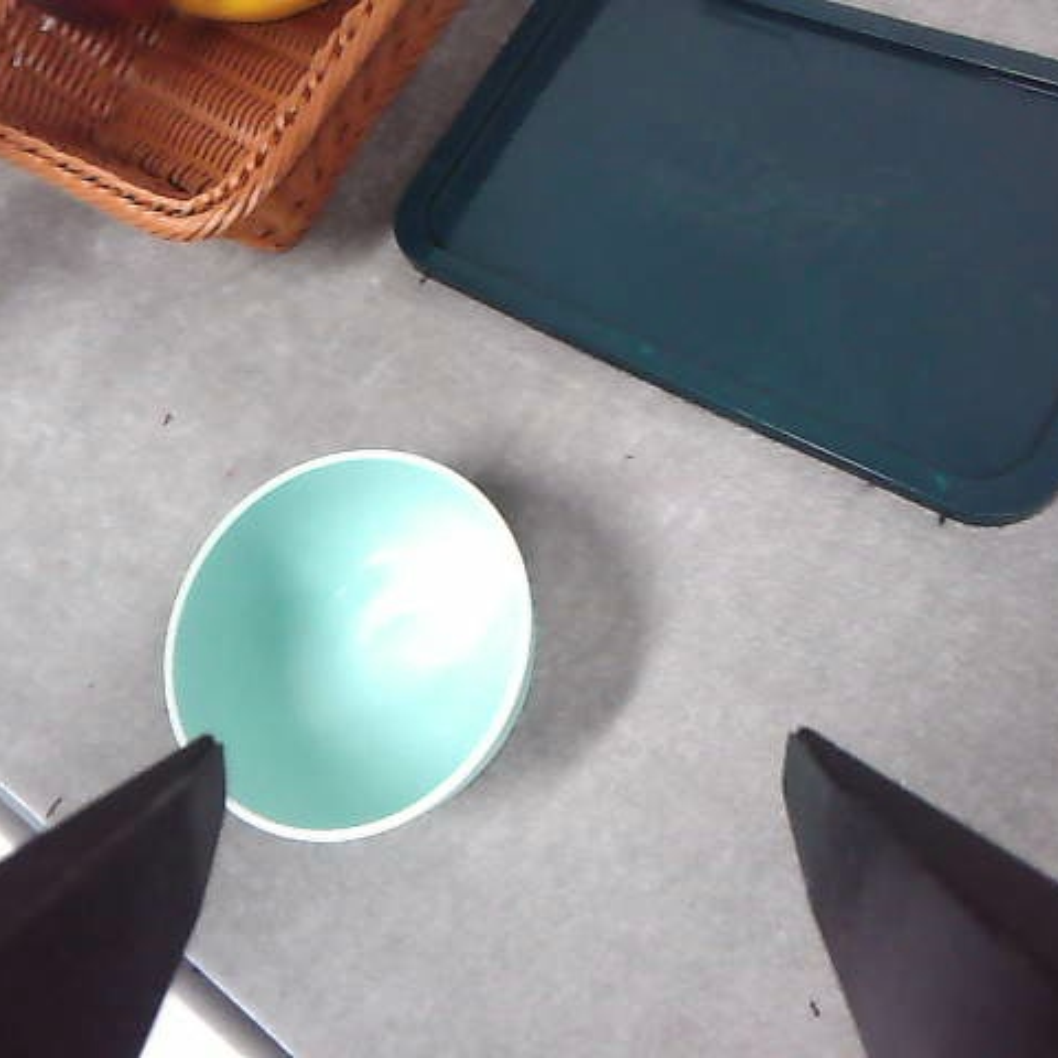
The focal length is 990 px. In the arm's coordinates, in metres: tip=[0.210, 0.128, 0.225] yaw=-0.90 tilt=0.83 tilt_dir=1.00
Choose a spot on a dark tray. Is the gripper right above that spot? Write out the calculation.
Dark tray: at (807, 245)
Spot straight below the gripper: (723, 877)
Gap right in the image ~ 0.048 m
Gap up in the image ~ 0.211 m
Image right, in the arm's axes = (cos(yaw), sin(yaw)) = (cos(-0.90), sin(-0.90)) = (0.622, -0.783)
Image up, in the arm's axes = (-sin(yaw), cos(yaw)) = (0.783, 0.622)
Move = gap right * image right + gap up * image up = 0.048 * (0.622, -0.783) + 0.211 * (0.783, 0.622) = (0.195, 0.094) m
New position = tip + move = (0.210, 0.128) + (0.195, 0.094) = (0.405, 0.222) m
Length of the move = sqrt(0.195**2 + 0.094**2) = 0.216 m
Lined up (within 0.02 m)? 0.216 >= 0.02, so no
